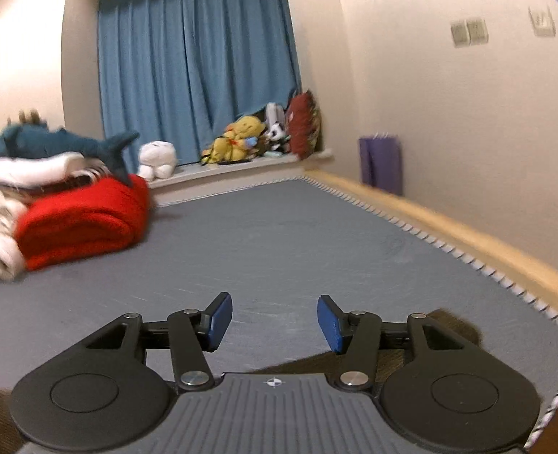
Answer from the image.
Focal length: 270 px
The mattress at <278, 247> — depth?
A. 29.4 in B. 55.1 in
A
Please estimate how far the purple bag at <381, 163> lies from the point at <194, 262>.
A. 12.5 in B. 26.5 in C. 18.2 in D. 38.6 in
D
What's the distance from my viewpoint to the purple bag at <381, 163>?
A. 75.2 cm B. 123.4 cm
B
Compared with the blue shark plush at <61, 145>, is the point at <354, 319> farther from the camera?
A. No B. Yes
A
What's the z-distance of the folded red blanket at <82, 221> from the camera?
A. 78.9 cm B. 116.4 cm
A
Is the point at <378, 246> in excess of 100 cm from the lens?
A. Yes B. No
B
